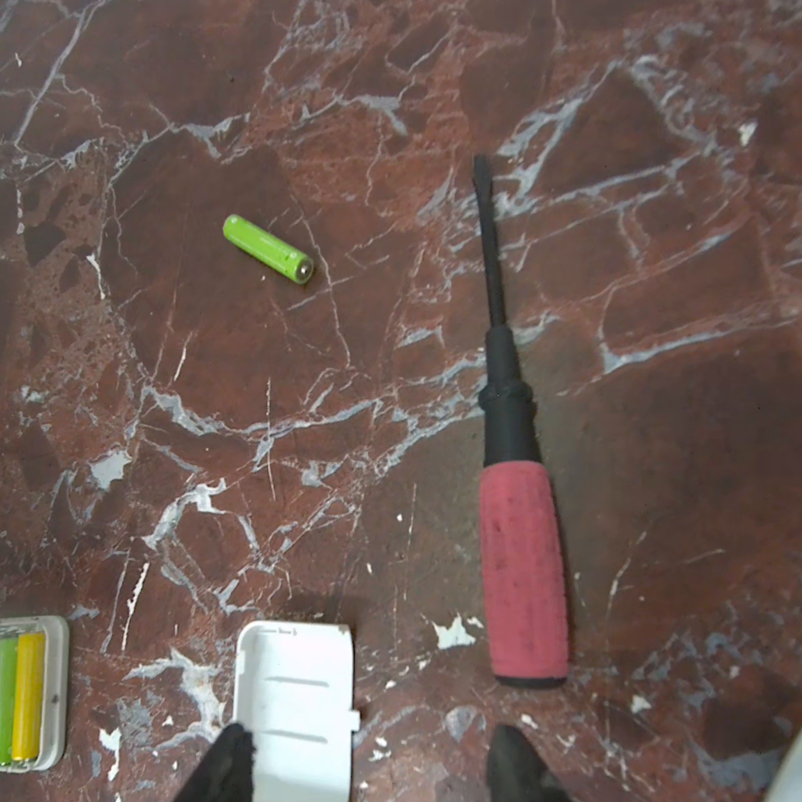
Of right or left, which half of the picture contains the green battery at pixel 239,229?
left
In normalised coordinates running from -1 at the left edge to +1 at the right edge, is the green battery at pixel 239,229's horizontal coordinate negative or positive?
negative
